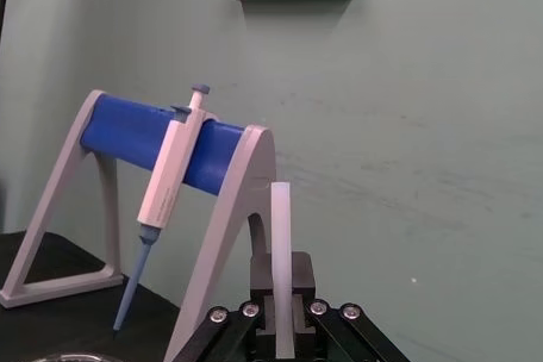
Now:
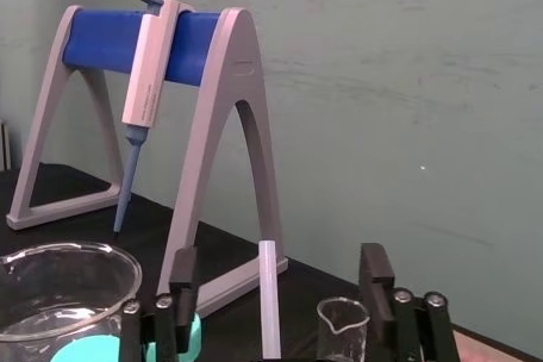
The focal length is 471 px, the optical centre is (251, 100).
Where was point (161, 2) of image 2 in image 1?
[188, 111]
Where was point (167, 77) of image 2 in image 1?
[185, 181]
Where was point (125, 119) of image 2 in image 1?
[141, 218]
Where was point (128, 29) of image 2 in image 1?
[151, 126]
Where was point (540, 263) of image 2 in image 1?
out of view
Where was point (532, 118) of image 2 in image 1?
[524, 246]
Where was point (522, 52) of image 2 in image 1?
[516, 181]
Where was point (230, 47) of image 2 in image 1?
[250, 163]
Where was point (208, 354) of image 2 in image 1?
out of view
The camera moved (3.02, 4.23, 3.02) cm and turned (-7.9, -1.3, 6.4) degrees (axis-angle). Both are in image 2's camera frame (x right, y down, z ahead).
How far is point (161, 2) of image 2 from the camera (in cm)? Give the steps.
In image 1: (188, 111)
Lens distortion: small
With the camera's turn undone = (188, 111) rotated by (7.9, 1.3, -6.4) degrees = (197, 52)
Shift in y = 52 - 2 = 50 px
Pixels from centre = 52 - 100 = -48 px
Depth = (focal length * move down - pixels from centre * move ahead) / shift = (471 * 4.23 - (-48) * 3.02) / 50 = (1992.33 - (-144.96)) / 50 = 2137.29 / 50 = 42.7 cm
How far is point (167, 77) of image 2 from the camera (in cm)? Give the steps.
In image 1: (185, 181)
Lens distortion: small
With the camera's turn undone = (185, 181) rotated by (7.9, 1.3, -6.4) degrees = (202, 121)
Shift in y = 121 - 77 = 44 px
Pixels from centre = 121 - 100 = 21 px
Depth = (focal length * move down - pixels from centre * move ahead) / shift = (471 * 4.23 - 21 * 3.02) / 44 = (1992.33 - 63.42) / 44 = 1928.91 / 44 = 43.8 cm
